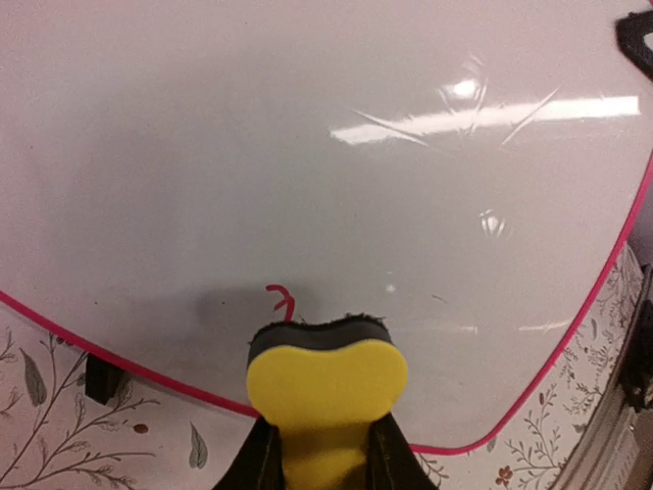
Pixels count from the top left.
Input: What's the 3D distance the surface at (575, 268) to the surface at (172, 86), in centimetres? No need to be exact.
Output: About 19 cm.
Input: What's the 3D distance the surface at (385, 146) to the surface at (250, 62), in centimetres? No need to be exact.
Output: About 6 cm.
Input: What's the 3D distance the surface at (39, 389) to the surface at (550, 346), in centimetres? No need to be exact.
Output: About 28 cm.
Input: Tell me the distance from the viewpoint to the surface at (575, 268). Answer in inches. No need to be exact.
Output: About 5 in.
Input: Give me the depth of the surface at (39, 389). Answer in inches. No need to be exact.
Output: About 6 in.
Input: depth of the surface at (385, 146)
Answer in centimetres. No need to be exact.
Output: About 12 cm.
